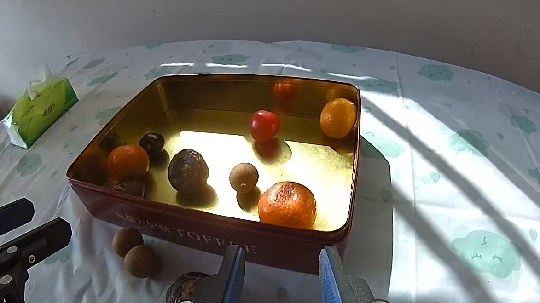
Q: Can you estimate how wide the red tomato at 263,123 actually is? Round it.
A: 3 cm.
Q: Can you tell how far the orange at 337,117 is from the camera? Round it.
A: 26 cm.
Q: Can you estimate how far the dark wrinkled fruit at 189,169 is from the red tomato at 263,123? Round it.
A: 8 cm.
